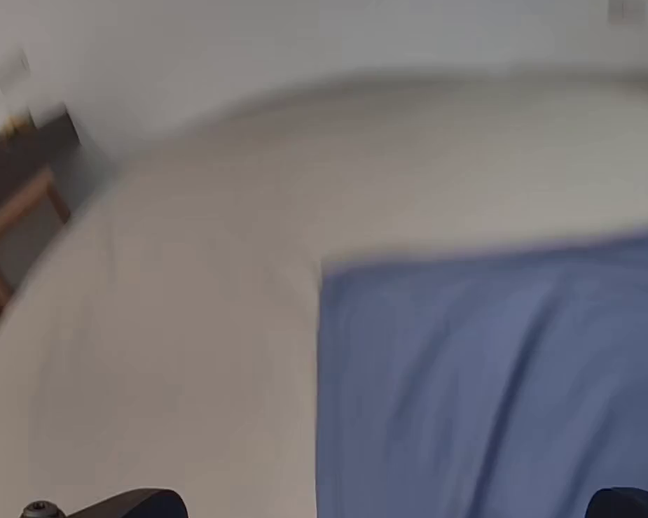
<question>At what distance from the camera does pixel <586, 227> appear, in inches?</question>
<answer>Approximately 17.6 in.</answer>
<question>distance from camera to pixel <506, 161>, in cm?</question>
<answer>It's about 63.6 cm away.</answer>
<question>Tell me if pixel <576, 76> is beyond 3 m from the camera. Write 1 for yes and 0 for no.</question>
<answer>0</answer>
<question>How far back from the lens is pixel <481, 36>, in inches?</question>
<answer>Roughly 43.8 in from the viewpoint.</answer>
